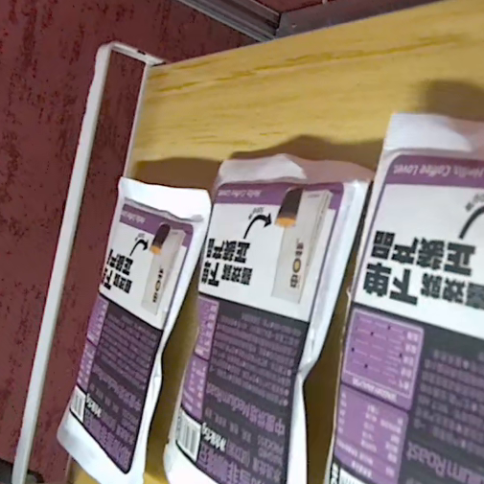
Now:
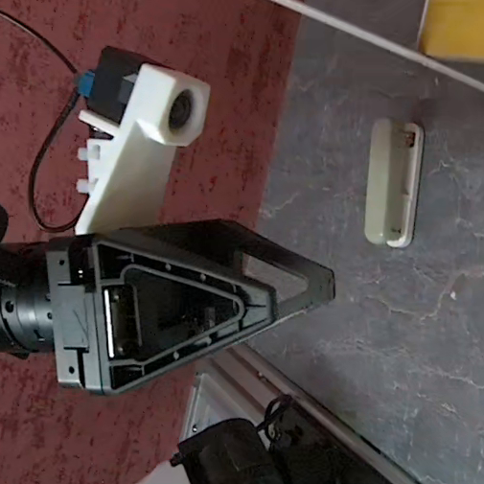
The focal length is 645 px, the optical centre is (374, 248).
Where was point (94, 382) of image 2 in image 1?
moved
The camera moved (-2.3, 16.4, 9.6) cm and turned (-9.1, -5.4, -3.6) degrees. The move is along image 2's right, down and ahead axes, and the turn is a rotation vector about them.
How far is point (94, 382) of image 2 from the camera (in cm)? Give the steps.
Same point in image 1: it moved, so can't triangulate
Depth ≈ 28.6 cm
